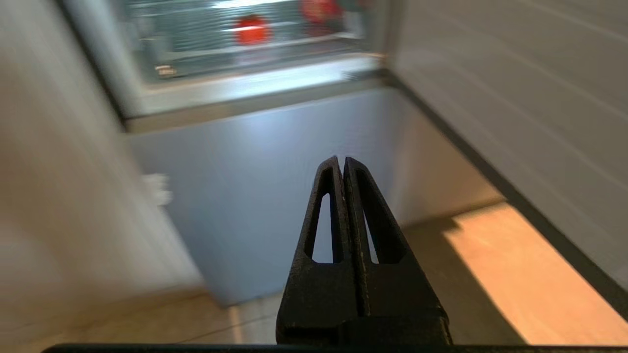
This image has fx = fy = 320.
[request] Which is farther away in this picture, the spot at x=209, y=224 or the spot at x=422, y=153?
[reply] The spot at x=422, y=153
[request] For the log: distance between the spot at x=459, y=275 and the spot at x=422, y=153?
[reply] 53.9 centimeters
[request] Of the spot at x=271, y=130 and the spot at x=564, y=317, which one is farther from the camera?
[reply] The spot at x=564, y=317
[request] At what distance from the camera does the spot at x=580, y=305 appear?
[reply] 110.3 centimeters
[request] I need the actual distance from the spot at x=209, y=224 to the spot at x=63, y=244, not the on-screen one.
[reply] 39.2 centimeters
[request] From the camera's viewpoint, is the spot at x=63, y=244 closer in than the spot at x=459, y=275? (yes/no)
[reply] Yes
